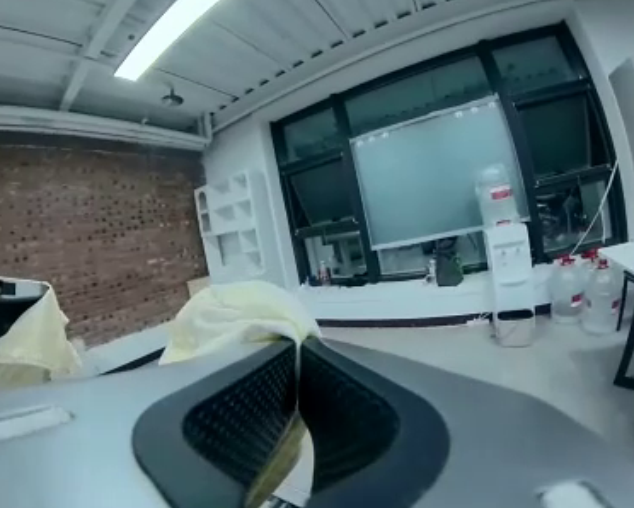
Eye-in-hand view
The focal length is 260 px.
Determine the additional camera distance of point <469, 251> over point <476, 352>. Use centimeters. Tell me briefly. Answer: Taking point <476, 352> as the reference, point <469, 251> is farther away by 64 cm.
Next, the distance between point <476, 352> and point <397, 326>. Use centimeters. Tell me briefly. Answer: A straight line from point <476, 352> to point <397, 326> would be 82 cm long.
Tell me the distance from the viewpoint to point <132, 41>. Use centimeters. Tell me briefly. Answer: The z-distance from the camera to point <132, 41> is 127 cm.
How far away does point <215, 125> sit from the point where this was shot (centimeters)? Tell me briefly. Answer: Point <215, 125> lies at roughly 289 cm from the camera.
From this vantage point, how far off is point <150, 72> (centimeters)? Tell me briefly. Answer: Point <150, 72> sits 171 cm from the camera.
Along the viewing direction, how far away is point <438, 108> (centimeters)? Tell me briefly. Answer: From the viewpoint of this photo, point <438, 108> is 212 cm away.
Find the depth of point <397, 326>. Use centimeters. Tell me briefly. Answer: Looking through the camera, point <397, 326> is about 240 cm away.
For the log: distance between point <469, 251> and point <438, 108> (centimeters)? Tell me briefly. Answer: Point <438, 108> lies at a distance from point <469, 251> of about 144 cm.
